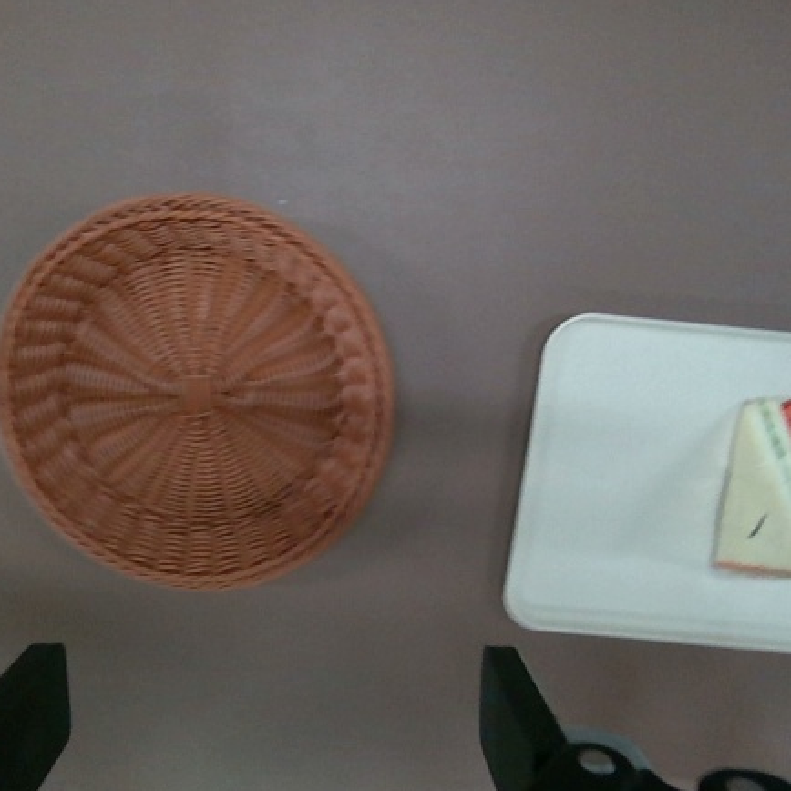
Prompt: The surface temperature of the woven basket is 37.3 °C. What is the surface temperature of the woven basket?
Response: The surface temperature of the woven basket is 37.3 °C.

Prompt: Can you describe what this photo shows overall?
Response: A round woven basket and a pale rectangular tray with rounded corners sit on a plain grey-brown surface. A wedge-shaped item with a cream-coloured face rests on the tray and is cut off by the edge of the photo. Dark gripper parts show along the bottom edge.

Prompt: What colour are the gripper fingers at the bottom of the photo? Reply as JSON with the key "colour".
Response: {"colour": "black"}

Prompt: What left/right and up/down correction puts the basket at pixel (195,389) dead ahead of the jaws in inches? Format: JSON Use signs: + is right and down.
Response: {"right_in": -3.6, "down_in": -0.7}

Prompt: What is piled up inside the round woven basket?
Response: Nothing is piled up in it, as the round woven basket is empty.

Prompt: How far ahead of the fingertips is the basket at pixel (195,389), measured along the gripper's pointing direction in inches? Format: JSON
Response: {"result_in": 15.6}

